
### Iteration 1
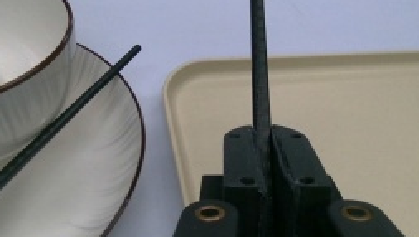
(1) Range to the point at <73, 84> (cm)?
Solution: 21.3 centimeters

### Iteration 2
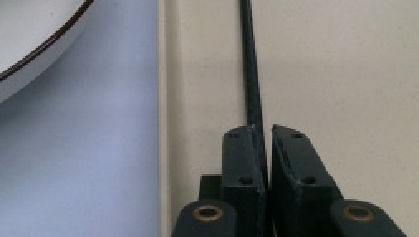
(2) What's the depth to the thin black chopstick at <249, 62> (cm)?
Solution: 14.1 centimeters
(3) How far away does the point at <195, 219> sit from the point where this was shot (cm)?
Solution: 6.6 centimeters
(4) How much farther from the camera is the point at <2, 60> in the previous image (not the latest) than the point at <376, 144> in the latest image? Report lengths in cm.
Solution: 7.9 centimeters

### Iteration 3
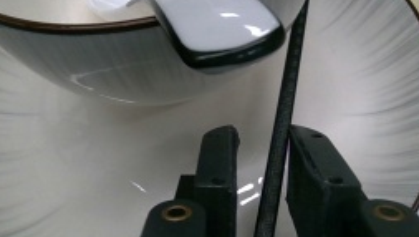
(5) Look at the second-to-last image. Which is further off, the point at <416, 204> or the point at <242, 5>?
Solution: the point at <242, 5>
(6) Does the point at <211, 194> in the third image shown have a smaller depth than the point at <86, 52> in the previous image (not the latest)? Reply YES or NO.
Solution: YES
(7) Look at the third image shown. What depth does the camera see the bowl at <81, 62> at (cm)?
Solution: 9.2 centimeters
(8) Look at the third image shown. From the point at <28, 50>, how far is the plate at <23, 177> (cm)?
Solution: 6.6 centimeters
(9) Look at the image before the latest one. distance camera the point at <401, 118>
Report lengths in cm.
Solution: 13.3 centimeters
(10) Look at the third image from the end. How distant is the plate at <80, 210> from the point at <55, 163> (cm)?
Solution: 3.3 centimeters
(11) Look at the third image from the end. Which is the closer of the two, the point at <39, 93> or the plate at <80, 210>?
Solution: the point at <39, 93>
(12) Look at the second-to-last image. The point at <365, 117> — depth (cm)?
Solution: 13.2 centimeters
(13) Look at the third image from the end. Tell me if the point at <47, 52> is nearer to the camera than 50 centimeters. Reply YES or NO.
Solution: YES
